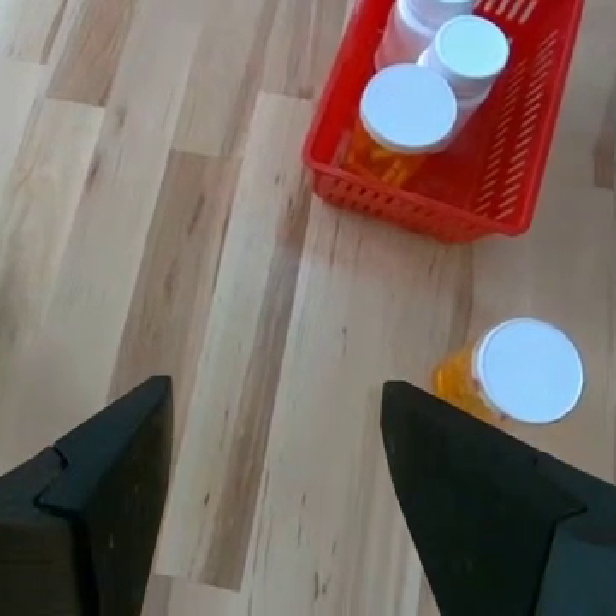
lateral and vertical end effector move to the round white cap at pixel (467, 52) (metres; use signs: + is right and up) ... 0.100, 0.083
wrist-cam gripper alignment to the basket at pixel (491, 168) (metres; count right and up as positive) ... 0.135, 0.026
the basket at pixel (491, 168) camera range (metres) ... 0.312
depth of the round white cap at pixel (467, 52) (metres) ... 0.263
